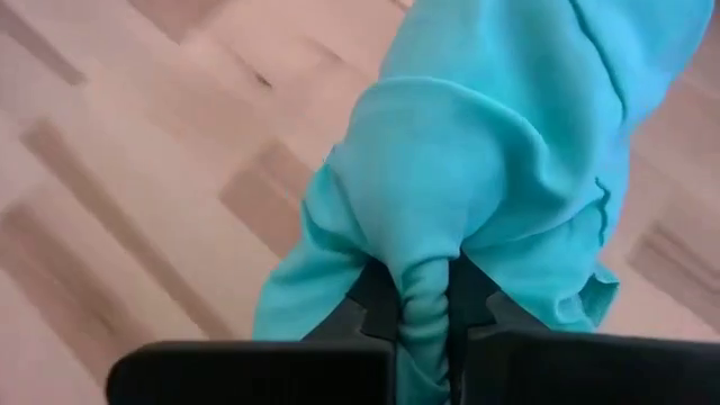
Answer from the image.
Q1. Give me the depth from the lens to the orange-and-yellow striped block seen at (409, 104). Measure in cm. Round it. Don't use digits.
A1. no orange-and-yellow striped block visible

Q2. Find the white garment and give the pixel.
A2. no white garment visible

